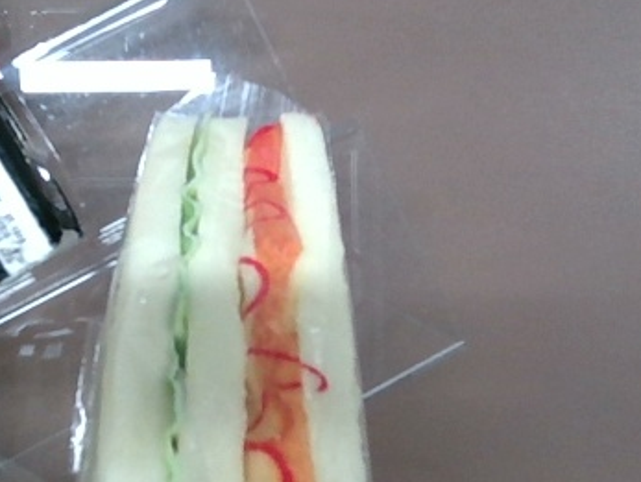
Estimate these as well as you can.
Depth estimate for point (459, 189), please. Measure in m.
0.381
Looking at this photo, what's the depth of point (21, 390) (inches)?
13.2
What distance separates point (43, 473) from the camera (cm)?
34.0
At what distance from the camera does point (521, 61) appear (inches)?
15.2
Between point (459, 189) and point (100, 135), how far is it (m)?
0.184
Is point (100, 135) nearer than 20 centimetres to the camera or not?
Nope
